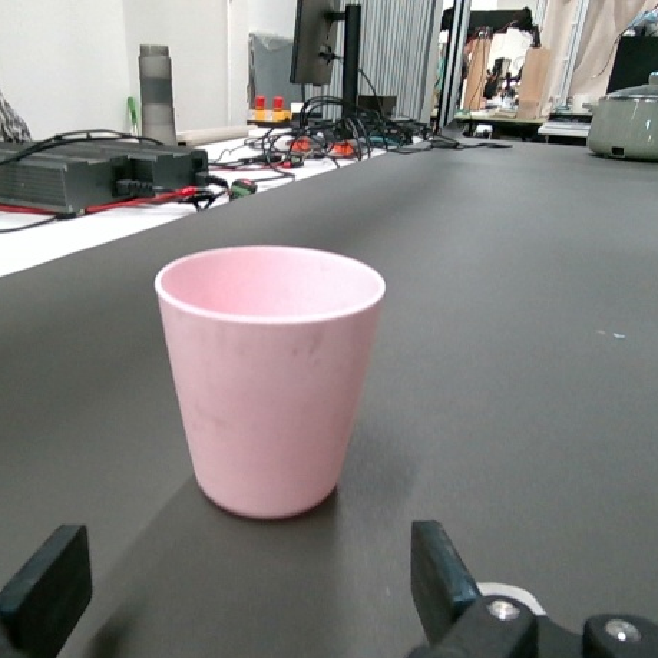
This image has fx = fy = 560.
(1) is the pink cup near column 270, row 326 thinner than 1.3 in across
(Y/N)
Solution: N
